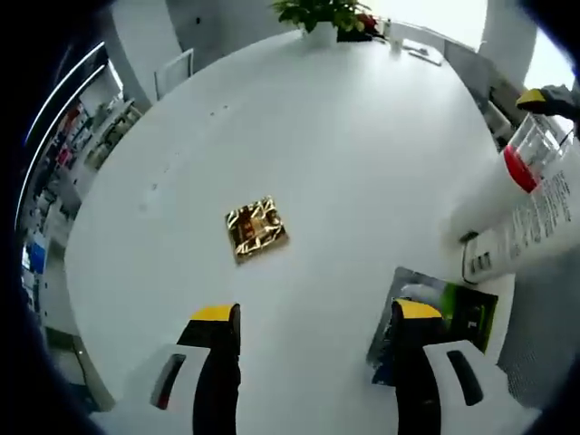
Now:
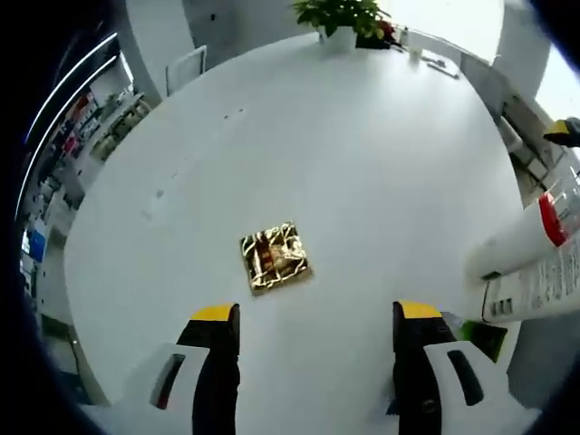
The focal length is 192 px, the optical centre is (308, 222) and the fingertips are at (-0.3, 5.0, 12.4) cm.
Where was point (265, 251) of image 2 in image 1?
[247, 222]
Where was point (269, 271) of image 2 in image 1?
[250, 240]
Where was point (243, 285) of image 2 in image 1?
[227, 254]
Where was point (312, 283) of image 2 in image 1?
[289, 247]
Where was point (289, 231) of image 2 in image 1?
[268, 204]
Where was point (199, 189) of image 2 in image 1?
[190, 178]
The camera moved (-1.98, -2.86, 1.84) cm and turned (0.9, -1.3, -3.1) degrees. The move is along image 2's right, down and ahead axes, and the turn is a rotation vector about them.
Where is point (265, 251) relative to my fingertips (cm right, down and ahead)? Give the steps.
Match in image 1: (247, 222)
Lens distortion: small
Corrected for the turn = (247, 222) rotated by (-0.9, 1.3, 3.1) degrees = (252, 222)
Shift in y = 222 − 251 = -29 px
Pixels from centre = 222 − 222 = 0 px
Depth = (focal length × move down − pixels from centre × move ahead) / shift = (192 × (-2.86) − 0 × 1.84) / (-29) = (-549.12 − 0) / (-29) = -549.12 / (-29) = 18.9 cm
Right of the camera = (x − centre x) × depth / focal length = (265 − 308) × 18.9 / 192 = -4.2 cm
Down from the camera = (y − centre y) × depth / focal length = (251 − 222) × 18.9 / 192 = 2.9 cm
From the fingertips = (right, down, depth) − fingertips = (-4.2, 2.9, 18.9) − (-0.3, 5.0, 12.4) = (-3.9, -2.1, 6.5) cm
Would the fingertips close on that exact spot? no
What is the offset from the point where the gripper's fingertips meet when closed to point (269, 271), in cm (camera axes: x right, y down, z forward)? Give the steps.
Match in image 1: (250, 240)
Lens distortion: small
Corrected for the turn = (250, 240) rotated by (-0.9, 1.3, 3.1) degrees = (254, 240)
Shift in y = 240 − 271 = -31 px
Pixels from centre = 240 − 222 = 18 px
Depth = (focal length × move down − pixels from centre × move ahead) / shift = (192 × (-2.86) − 18 × 1.84) / (-31) = (-549.12 − 33.12) / (-31) = -582.24 / (-31) = 18.8 cm
Right of the camera ≈ -3.9 cm
Down from the camera ≈ 5.0 cm
From the fingertips = (right, down, depth) − fingertips = (-3.9, 5.0, 18.8) − (-0.3, 5.0, 12.4) = (-3.6, 0.0, 6.4) cm
Would the fingertips close on that exact spot? no
